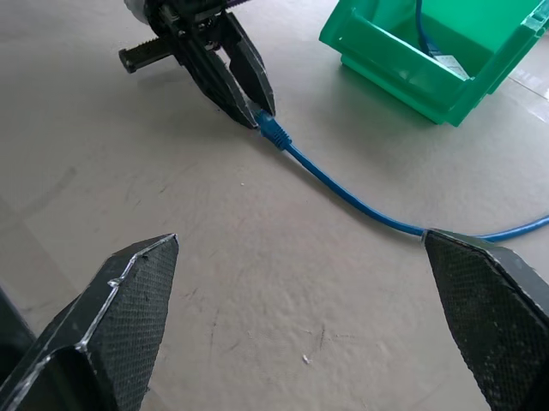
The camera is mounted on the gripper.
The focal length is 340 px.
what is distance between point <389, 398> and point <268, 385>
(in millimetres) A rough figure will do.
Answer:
55 millimeters.
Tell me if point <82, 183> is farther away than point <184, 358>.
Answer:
Yes.
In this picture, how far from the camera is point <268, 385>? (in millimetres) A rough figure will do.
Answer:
149 millimeters.
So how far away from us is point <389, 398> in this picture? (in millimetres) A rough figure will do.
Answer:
151 millimeters.
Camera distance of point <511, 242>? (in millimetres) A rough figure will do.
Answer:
209 millimeters.
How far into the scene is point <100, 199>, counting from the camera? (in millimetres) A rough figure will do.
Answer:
190 millimeters.
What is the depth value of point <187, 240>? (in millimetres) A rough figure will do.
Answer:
183 millimeters.
